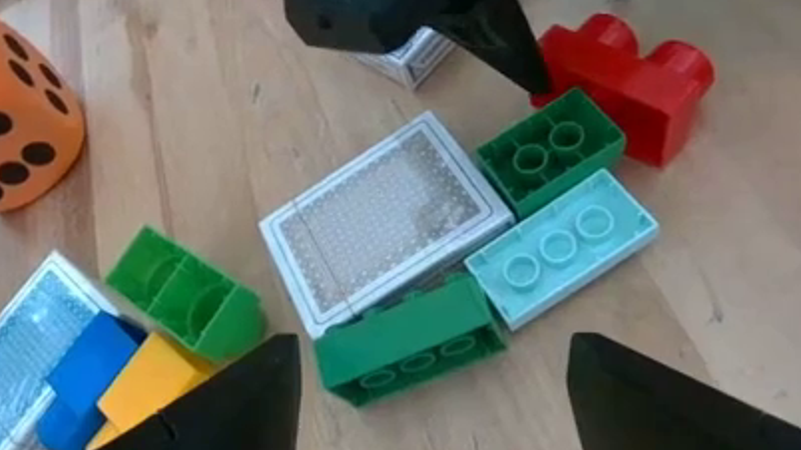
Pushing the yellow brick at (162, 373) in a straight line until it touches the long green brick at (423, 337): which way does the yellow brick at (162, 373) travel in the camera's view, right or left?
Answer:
Right.
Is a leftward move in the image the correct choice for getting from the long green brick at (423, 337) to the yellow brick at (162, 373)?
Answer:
Yes.
